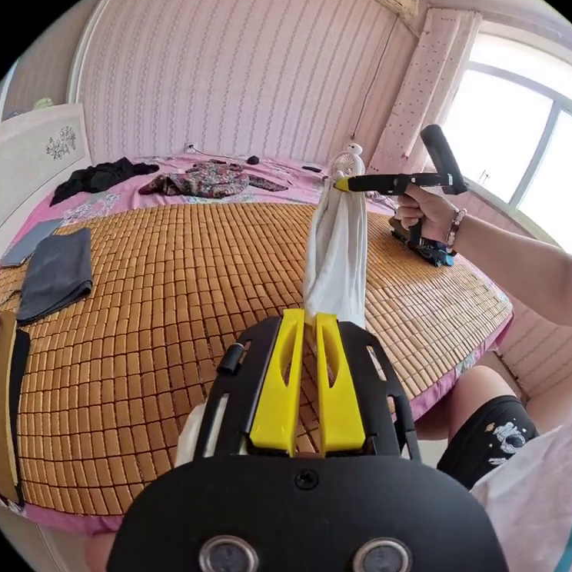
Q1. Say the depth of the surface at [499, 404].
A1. Approximately 22.4cm.

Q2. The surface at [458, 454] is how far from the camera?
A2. Approximately 21.1cm.

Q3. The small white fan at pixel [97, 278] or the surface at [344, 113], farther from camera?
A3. No small white fan in this image.

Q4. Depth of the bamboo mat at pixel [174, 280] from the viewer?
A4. Approximately 41.9cm.

